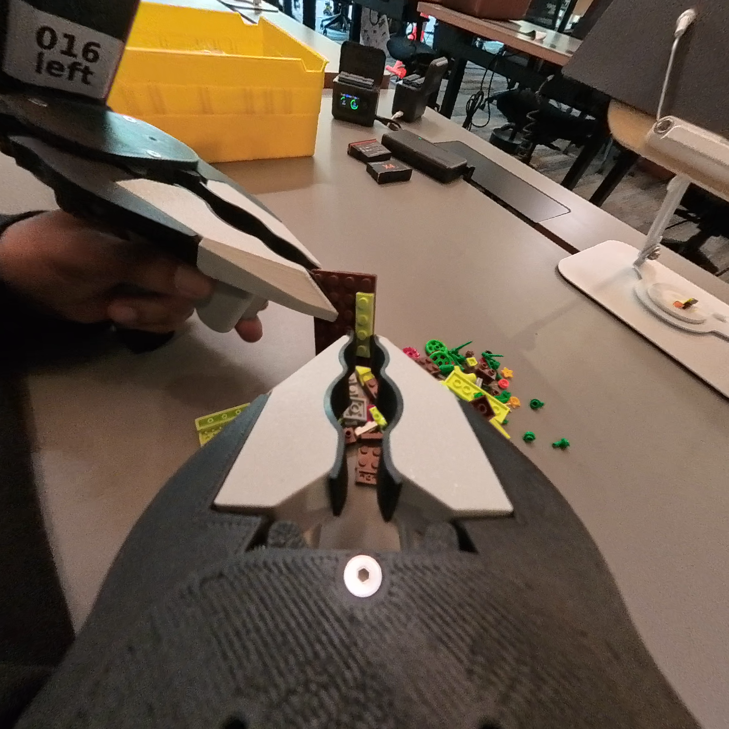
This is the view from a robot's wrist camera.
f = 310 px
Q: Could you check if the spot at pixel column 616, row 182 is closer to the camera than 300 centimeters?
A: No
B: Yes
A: B
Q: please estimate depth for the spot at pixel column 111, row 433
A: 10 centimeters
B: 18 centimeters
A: B
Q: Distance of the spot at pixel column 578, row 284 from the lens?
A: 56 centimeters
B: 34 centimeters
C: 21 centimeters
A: B
